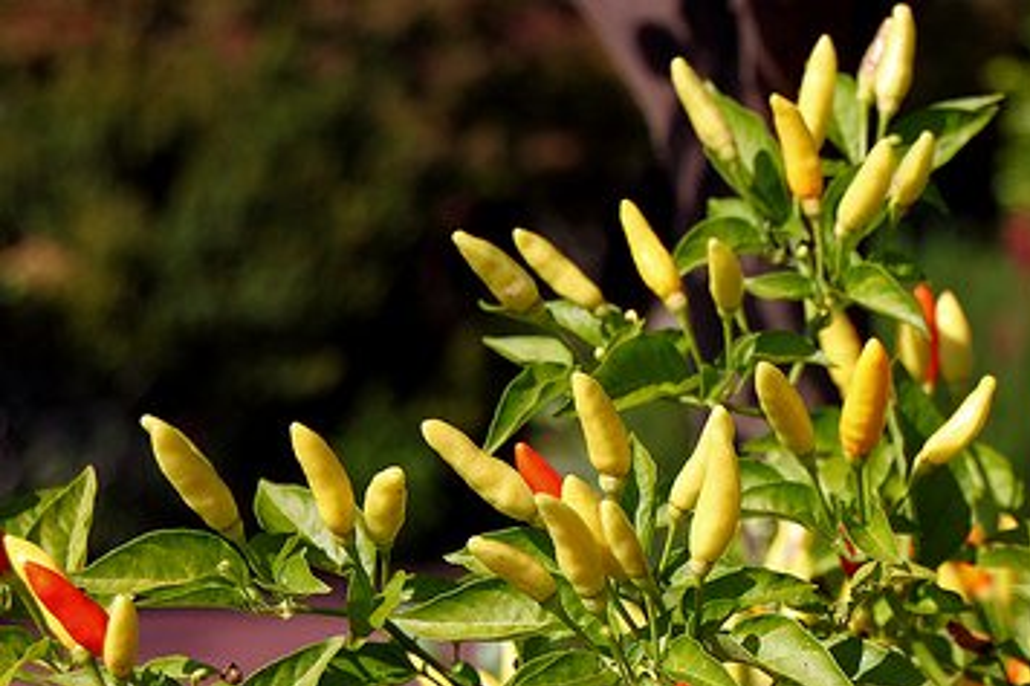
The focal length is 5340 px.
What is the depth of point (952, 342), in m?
1.482
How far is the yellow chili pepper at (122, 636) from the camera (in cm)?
123.8
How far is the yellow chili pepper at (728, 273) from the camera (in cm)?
135.1
